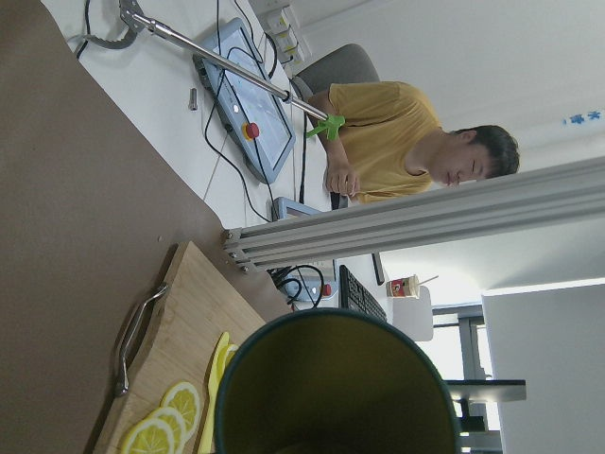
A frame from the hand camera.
- Is point 111,201 more than 0.3 m from where the picture was taken? Answer in JSON.
- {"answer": true}
- Which sits closer to the camera, point 25,168 or point 366,117, in this frame? Answer in JSON.
- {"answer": "point 25,168"}
- Depth of point 247,59 from the viewer in metres? Answer in JSON.
- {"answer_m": 0.918}
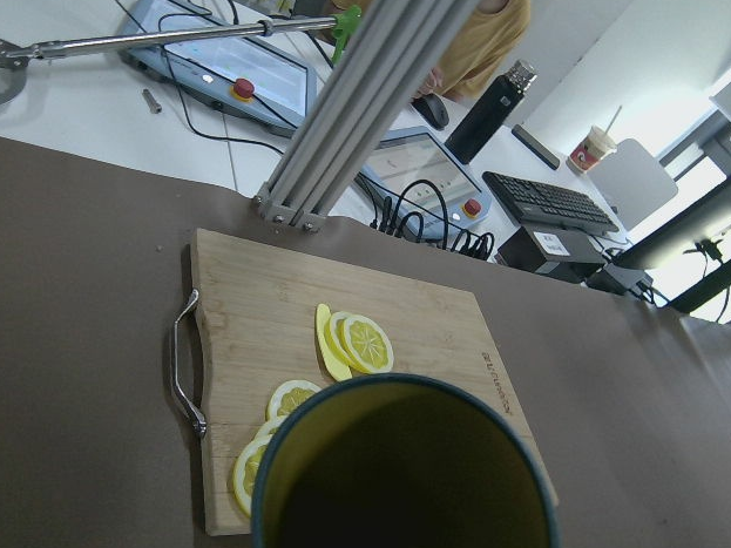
- Is point 552,304 more than 1 m from where the picture was taken? Answer in JSON.
- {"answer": false}
- Which sits closer to the camera, point 337,74 or point 46,297, in this frame? Answer in JSON.
- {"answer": "point 46,297"}
- Depth of point 391,508 from the viewer in metres? Answer in JSON.
- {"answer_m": 0.219}
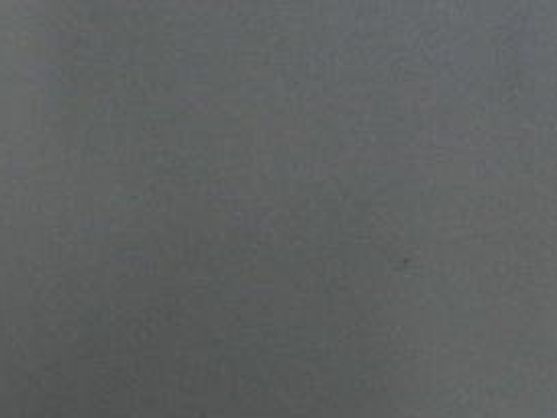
- Is point 307,162 more than 0.2 m from where the picture was taken? Answer in JSON.
- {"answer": true}
- Depth of point 68,266 from the viewer in metres? Answer in JSON.
- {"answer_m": 0.308}
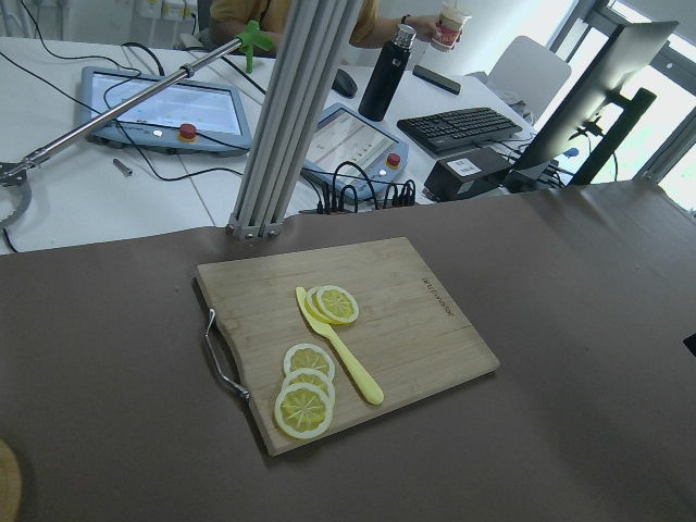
- Is point 301,383 more than 0.3 m from where the picture was taken? Answer in JSON.
- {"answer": true}
- Depth of point 95,185 from the viewer in metres? Answer in JSON.
- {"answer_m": 0.795}
